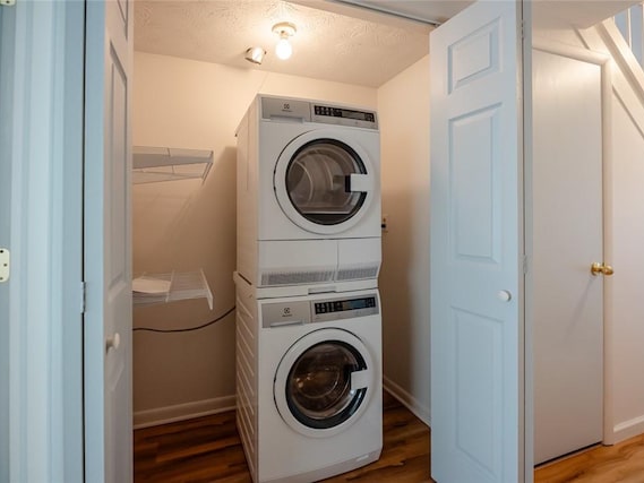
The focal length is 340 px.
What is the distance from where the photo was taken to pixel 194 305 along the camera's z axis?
7.35ft

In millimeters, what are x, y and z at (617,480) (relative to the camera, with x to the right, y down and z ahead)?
(1426, 1153, 1608)

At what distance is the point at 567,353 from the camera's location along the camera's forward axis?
5.67ft

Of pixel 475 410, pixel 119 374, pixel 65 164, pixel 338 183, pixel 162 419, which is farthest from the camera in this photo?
pixel 162 419

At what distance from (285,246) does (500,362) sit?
0.99 meters

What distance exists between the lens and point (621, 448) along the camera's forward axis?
1.81 metres

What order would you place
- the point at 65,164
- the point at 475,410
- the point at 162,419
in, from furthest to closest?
1. the point at 162,419
2. the point at 475,410
3. the point at 65,164

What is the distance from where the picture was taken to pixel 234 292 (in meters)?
2.32

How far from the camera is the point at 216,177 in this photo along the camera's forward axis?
2.28m

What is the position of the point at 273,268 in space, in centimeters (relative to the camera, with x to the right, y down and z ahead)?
(-22, 12, 154)

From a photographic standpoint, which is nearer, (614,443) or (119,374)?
(119,374)

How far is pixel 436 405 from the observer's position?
1.60 meters

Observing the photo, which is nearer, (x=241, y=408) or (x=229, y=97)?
(x=241, y=408)

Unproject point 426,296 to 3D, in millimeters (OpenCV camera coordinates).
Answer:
(670, 357, 2155)

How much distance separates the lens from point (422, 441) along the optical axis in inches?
76.2

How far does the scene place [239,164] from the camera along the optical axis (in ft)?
6.74

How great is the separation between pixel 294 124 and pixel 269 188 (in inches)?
12.6

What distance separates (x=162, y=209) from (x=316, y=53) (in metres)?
1.41

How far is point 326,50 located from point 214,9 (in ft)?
2.34

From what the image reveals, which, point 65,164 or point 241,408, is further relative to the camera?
point 241,408

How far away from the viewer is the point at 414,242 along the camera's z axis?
7.42ft

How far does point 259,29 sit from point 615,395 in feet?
9.32

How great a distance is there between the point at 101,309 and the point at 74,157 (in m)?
0.37
